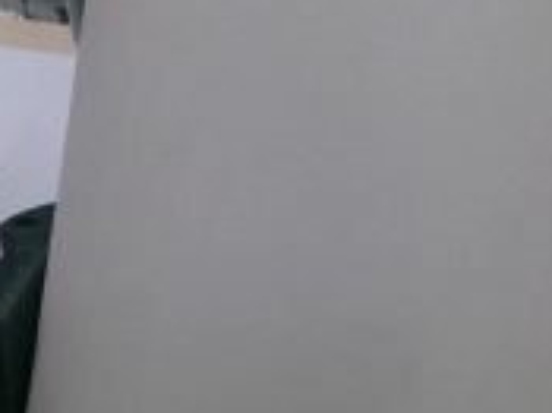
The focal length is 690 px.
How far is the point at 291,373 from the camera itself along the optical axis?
6.0 centimetres

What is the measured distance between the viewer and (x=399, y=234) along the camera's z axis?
6.4 cm

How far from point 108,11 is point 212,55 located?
1.4 cm

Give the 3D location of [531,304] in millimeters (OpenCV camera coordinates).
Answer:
(23, 9, 64)

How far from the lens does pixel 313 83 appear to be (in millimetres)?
66

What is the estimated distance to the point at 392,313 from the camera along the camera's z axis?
6.2 centimetres

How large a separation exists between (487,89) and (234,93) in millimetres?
24

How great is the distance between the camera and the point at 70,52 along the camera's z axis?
1.747 feet

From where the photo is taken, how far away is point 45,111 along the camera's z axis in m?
0.432

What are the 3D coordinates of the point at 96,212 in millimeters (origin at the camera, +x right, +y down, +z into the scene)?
(-18, 1, 68)

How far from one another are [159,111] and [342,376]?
0.031 m

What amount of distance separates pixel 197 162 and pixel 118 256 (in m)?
0.012

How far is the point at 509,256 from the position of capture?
65 mm

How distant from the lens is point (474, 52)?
0.068 m

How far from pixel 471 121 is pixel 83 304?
42mm

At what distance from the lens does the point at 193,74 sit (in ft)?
0.220

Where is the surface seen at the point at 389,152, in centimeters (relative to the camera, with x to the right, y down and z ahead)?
(1.0, -0.5, 6.5)
